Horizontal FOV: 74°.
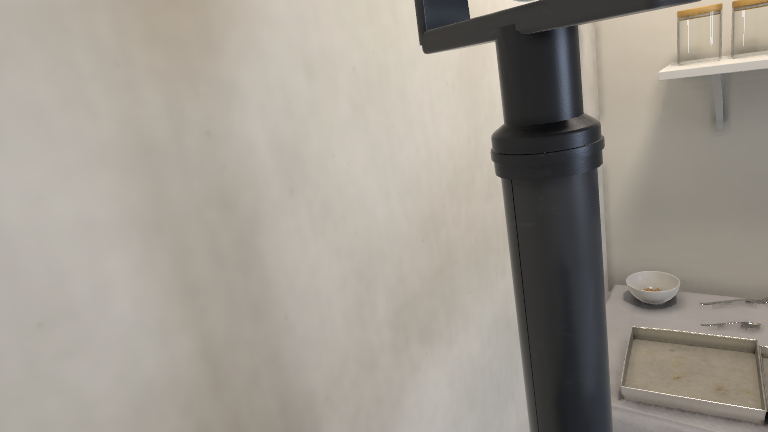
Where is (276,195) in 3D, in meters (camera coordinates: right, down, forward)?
(-0.122, -0.023, 0.574)

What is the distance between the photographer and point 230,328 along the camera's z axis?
1.740 ft

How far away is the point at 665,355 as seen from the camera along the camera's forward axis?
133.1 cm

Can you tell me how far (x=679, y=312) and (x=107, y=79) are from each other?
1.609 m

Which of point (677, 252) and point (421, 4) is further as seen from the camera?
point (677, 252)

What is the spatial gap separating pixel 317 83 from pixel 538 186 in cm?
41.6

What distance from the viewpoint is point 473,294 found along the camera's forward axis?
3.196 ft

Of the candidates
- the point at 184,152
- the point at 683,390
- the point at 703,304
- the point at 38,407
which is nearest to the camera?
the point at 38,407

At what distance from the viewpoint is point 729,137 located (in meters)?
1.466

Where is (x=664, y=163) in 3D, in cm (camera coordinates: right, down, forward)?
(87.7, -16.4, 158.6)

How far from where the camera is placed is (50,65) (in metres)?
0.390

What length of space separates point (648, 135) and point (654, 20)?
33.8 cm

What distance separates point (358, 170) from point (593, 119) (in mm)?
446

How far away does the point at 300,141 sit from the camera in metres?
0.600

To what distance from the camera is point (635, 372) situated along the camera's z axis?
4.226 ft

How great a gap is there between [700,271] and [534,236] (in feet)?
5.422

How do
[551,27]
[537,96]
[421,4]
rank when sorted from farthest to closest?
[421,4]
[537,96]
[551,27]

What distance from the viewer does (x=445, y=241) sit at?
2.892 feet

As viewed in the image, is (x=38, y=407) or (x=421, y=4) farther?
(x=38, y=407)

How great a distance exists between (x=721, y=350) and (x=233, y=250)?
4.361 feet

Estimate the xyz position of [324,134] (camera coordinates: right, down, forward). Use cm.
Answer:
(-7.4, -10.2, 63.2)

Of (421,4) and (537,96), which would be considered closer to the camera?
(537,96)

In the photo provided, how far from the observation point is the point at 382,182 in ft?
2.399
